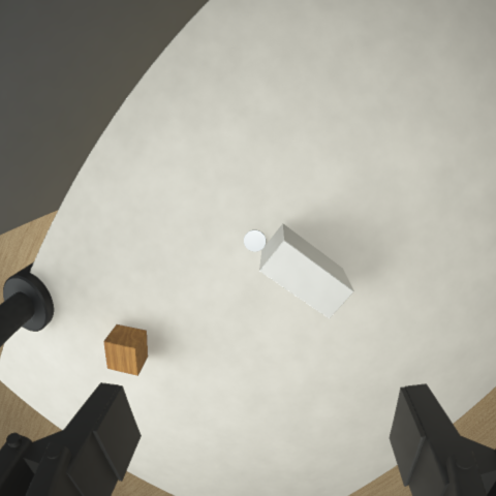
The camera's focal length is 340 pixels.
How far sideways must you move the gripper to be aligned with the box located at 305,272?
A) 3cm left B) 3cm right
B
How far sideways must you move the gripper to be aligned with the coin located at 254,241?
A) 3cm right B) 3cm left
B
How far sideways must you move the gripper to be aligned with the block located at 126,349?
A) 19cm left B) 19cm right
A
